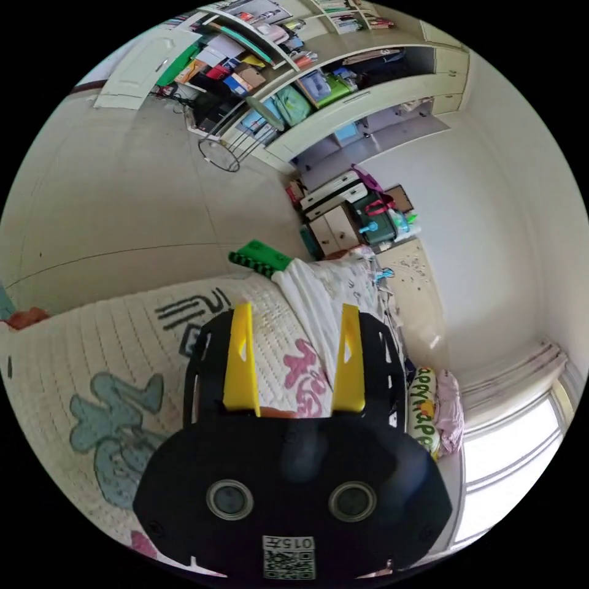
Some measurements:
<question>What depth would a depth sensor at the camera report for point <422, 181>?</question>
<answer>It's 1.58 m away.</answer>
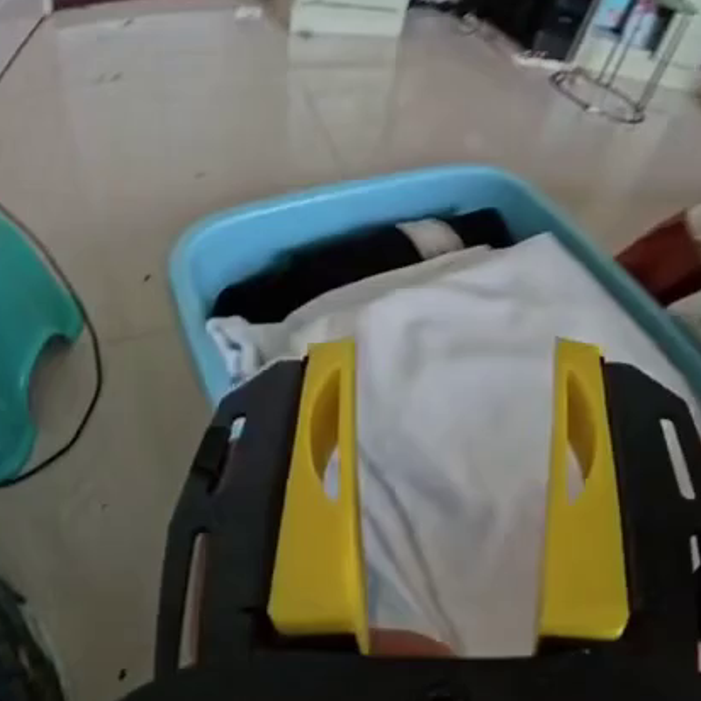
<question>What depth would a depth sensor at the camera report for point <216, 374>?</question>
<answer>It's 0.29 m away.</answer>
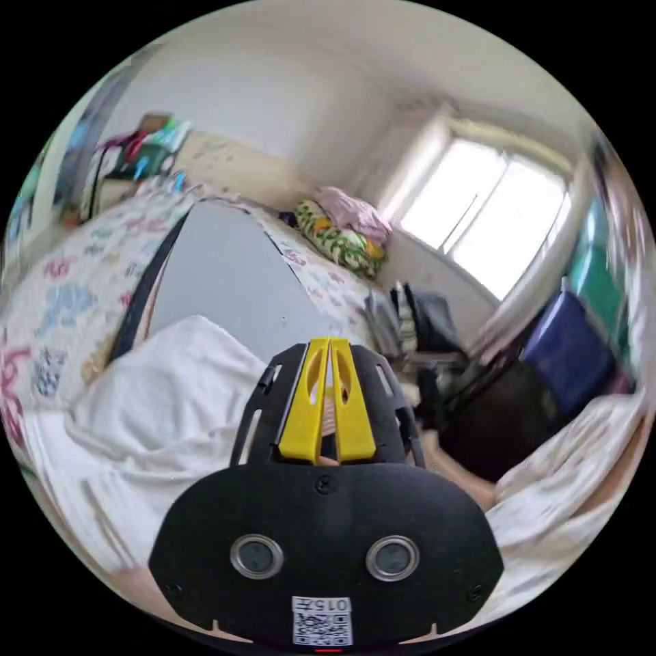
<question>What depth would a depth sensor at the camera report for point <406, 264>?</question>
<answer>It's 1.75 m away.</answer>
